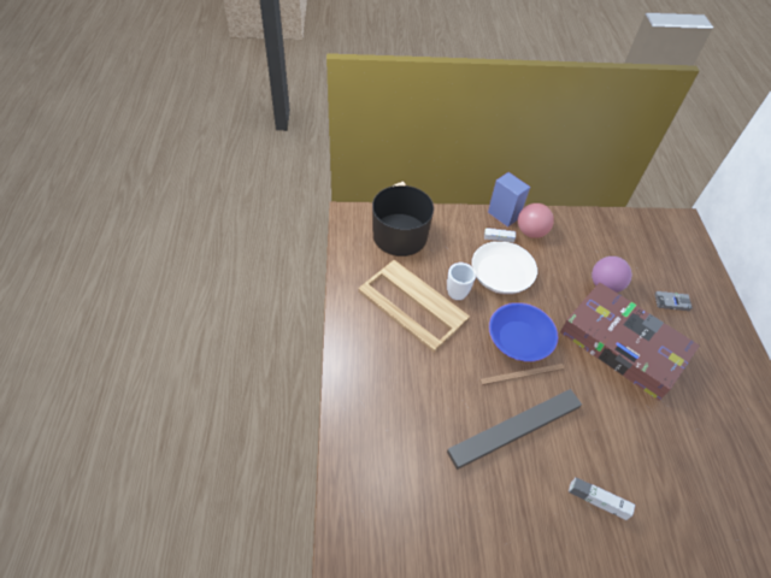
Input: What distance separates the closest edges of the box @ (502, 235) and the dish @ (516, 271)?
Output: around 2.4 centimetres
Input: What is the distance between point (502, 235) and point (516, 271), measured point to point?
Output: around 8.2 centimetres
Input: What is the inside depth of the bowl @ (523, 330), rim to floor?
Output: around 2.3 centimetres
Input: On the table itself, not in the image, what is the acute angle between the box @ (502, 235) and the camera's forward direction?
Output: around 87°
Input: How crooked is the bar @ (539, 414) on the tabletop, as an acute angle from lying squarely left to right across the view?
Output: around 27°
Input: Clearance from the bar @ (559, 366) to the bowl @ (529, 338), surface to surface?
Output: around 1.6 centimetres
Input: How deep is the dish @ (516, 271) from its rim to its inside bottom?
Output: around 2.1 centimetres
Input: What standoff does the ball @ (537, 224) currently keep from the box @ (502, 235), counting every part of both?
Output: around 1.1 centimetres
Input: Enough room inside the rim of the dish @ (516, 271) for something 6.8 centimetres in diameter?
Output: yes
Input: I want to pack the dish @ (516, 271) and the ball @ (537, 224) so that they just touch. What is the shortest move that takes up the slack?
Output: around 3.8 centimetres
